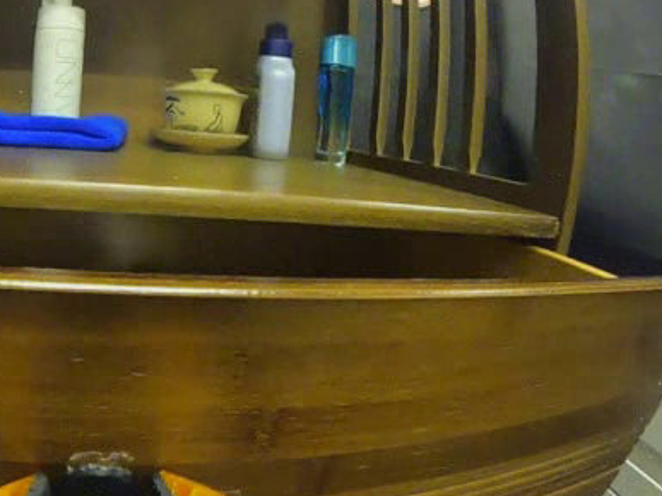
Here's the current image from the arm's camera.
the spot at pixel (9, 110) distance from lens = 480 mm
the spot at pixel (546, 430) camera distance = 210 mm
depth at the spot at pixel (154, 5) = 518 mm
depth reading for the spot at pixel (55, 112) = 416 mm
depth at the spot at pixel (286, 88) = 483 mm
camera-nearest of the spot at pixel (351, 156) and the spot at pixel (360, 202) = The spot at pixel (360, 202)
